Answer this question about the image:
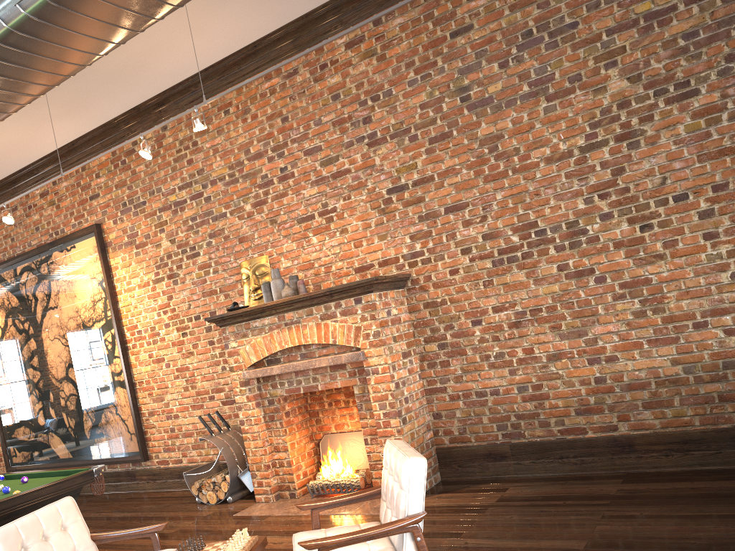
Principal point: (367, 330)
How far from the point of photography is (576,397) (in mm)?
5084

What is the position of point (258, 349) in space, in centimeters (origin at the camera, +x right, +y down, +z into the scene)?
(-103, 18, 605)

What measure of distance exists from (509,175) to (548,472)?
2457 millimetres

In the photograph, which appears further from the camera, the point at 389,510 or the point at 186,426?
the point at 186,426

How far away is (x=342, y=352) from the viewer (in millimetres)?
5676

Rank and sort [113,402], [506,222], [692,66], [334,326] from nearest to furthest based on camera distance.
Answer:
[692,66] → [506,222] → [334,326] → [113,402]

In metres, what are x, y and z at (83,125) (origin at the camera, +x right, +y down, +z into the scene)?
(-3.25, -2.34, 7.28)

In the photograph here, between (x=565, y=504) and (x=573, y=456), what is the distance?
2.37 feet

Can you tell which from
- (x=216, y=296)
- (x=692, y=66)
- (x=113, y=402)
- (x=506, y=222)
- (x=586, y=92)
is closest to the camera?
(x=692, y=66)

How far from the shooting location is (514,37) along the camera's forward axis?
5.02m

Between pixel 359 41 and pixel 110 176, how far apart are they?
146 inches

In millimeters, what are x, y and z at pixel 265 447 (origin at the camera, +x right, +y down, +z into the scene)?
(-989, 1145, 6201)

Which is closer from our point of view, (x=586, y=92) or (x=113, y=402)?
(x=586, y=92)

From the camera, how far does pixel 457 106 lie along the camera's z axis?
17.5 feet

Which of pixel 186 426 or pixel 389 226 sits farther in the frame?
pixel 186 426

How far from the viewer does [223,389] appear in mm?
7114

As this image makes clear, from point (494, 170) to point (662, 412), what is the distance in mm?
2302

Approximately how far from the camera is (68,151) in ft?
25.7

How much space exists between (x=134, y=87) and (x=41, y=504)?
4.22 metres

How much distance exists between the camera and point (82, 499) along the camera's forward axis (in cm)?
834

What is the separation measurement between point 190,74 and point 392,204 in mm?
2648

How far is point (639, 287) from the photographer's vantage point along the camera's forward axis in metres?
4.75

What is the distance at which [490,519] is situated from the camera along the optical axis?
4.52 meters
